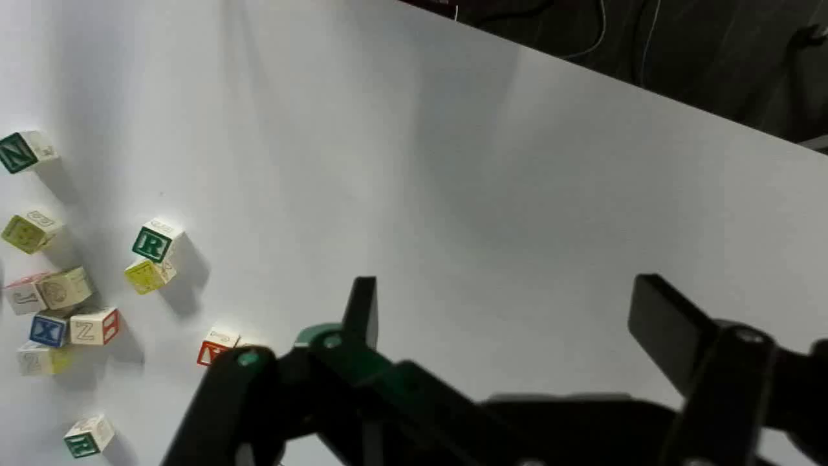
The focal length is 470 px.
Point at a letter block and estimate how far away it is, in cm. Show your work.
Position in the image: (21, 292)
Endpoints: (25, 277), (32, 312)
Apparent span = √((32 − 25)² + (312 − 277)²) = 36 px
Physical span ≈ 3.5 cm
Depth = focal length × physical span ÷ apparent span = 470 × 3.5 ÷ 36 = 45.7 cm
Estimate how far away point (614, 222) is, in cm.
54.0
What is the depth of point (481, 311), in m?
0.557
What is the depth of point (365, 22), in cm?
45.5
